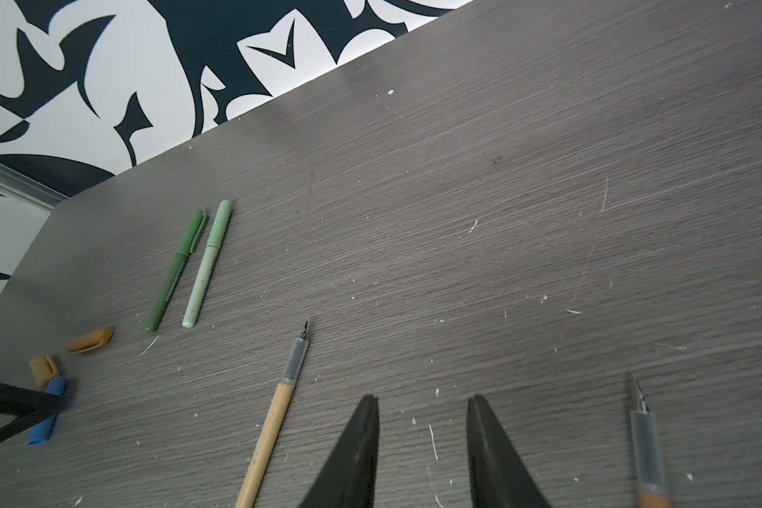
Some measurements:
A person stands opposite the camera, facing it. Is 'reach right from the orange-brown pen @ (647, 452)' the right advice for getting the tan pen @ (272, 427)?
Yes

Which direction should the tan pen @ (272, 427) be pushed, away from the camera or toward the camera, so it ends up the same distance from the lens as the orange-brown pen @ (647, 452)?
Toward the camera

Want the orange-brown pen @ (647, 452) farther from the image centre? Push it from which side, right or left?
Left

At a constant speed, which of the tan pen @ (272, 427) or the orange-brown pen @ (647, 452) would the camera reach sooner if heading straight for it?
The orange-brown pen

